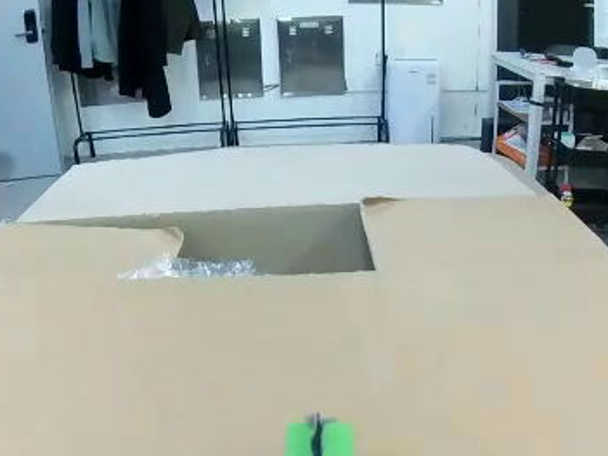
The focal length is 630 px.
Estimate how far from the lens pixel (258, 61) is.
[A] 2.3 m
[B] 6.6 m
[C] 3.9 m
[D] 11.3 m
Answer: [C]
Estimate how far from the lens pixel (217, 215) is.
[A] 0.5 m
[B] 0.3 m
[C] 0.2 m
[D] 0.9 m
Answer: [B]
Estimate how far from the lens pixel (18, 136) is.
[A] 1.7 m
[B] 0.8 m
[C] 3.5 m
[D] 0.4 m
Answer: [C]
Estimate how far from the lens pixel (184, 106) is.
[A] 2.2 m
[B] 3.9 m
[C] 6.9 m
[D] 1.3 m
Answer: [B]
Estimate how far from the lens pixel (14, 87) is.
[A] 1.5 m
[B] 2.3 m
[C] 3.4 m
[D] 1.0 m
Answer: [C]
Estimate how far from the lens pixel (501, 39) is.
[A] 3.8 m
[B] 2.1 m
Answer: [A]
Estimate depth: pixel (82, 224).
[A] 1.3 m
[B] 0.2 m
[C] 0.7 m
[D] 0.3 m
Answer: [D]
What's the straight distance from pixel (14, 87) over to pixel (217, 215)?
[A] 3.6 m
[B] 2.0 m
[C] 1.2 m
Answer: [A]
